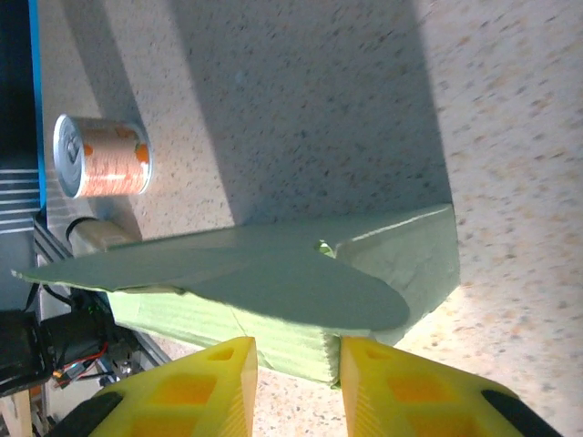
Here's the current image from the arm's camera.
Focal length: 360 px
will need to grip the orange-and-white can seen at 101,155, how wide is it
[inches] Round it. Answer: 4
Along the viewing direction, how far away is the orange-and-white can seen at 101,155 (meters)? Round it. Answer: 0.31
